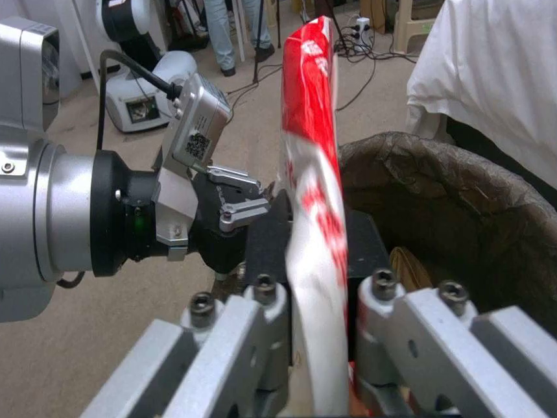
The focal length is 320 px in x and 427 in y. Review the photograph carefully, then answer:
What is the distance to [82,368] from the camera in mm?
826

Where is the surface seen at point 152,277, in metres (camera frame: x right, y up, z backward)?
(-0.404, -0.165, -1.006)

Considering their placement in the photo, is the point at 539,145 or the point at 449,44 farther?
the point at 449,44

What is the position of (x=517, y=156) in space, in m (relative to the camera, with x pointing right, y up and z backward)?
(0.431, 0.072, -0.564)

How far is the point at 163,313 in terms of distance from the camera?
35.13 inches

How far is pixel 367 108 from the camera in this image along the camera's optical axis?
1.547 metres

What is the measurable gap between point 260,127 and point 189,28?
182.3 centimetres

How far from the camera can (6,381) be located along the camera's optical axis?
0.844m

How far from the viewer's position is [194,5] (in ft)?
9.851

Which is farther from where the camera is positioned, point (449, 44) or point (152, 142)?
point (152, 142)

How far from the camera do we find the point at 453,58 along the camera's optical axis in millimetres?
693

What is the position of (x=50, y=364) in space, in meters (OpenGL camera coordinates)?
(-0.624, -0.320, -0.853)

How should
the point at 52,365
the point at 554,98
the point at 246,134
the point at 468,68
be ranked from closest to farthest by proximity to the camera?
1. the point at 554,98
2. the point at 468,68
3. the point at 52,365
4. the point at 246,134

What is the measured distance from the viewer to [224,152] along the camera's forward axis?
149.2 cm

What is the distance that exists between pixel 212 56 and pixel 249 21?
571mm

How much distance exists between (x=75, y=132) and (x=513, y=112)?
2.296 meters

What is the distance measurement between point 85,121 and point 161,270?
1.580 m

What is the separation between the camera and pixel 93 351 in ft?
2.811

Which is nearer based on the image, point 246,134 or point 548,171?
point 548,171

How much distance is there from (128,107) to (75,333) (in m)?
1.127

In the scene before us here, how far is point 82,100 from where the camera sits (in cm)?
250.2

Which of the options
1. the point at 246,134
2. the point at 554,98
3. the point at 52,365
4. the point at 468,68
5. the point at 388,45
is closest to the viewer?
the point at 554,98

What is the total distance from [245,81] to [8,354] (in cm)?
166.8
